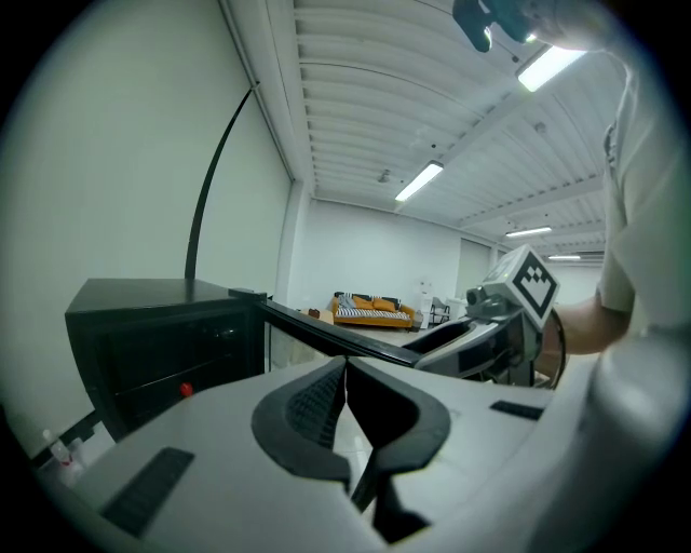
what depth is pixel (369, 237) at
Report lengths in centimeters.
391.9 cm
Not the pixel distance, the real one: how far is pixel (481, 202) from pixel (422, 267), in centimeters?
211.5 cm
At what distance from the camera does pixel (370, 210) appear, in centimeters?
390.0 cm
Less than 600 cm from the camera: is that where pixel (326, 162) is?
yep
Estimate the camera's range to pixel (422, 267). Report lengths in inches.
162.6 in
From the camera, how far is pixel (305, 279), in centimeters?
375.4 cm
